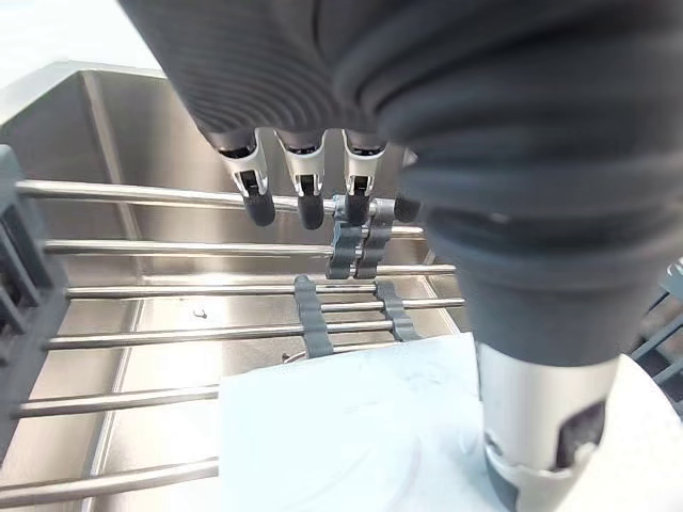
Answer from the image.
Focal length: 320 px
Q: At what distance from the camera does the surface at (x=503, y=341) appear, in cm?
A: Along the camera's viewing axis, the surface at (x=503, y=341) is 6.5 centimeters out.
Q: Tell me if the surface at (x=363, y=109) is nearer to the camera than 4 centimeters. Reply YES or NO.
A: NO
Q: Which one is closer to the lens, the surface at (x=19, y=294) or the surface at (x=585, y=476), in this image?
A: Comparing how far the surface at (x=19, y=294) and the surface at (x=585, y=476) are from the camera, the nearer is the surface at (x=585, y=476).
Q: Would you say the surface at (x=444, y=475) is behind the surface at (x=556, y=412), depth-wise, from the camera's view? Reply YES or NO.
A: YES
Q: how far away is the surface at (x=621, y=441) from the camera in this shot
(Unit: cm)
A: From the lens, the surface at (x=621, y=441) is about 11.2 centimeters away.
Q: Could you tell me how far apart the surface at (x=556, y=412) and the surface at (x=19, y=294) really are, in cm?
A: Between the surface at (x=556, y=412) and the surface at (x=19, y=294), the distance is 23.6 centimeters.
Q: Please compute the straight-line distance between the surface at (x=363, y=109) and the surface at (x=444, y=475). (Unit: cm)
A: The 3D distance between the surface at (x=363, y=109) and the surface at (x=444, y=475) comes to 10.7 centimeters.
